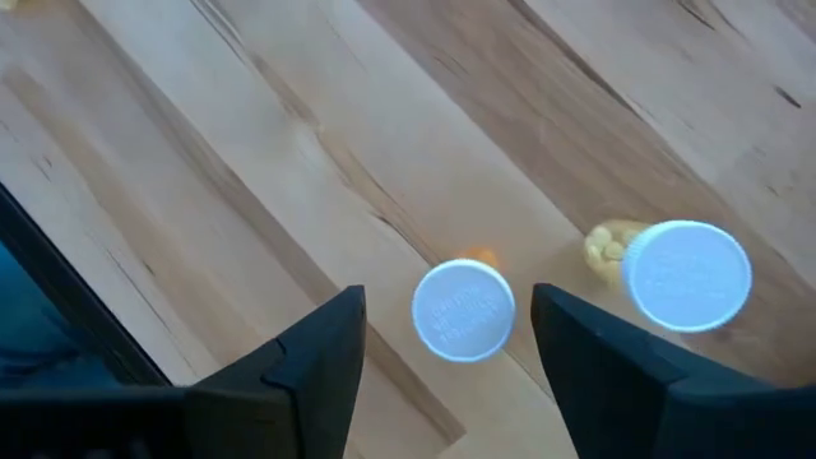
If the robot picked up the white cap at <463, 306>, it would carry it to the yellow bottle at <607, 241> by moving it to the right in the frame.
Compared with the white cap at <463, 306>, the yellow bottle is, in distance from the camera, farther.
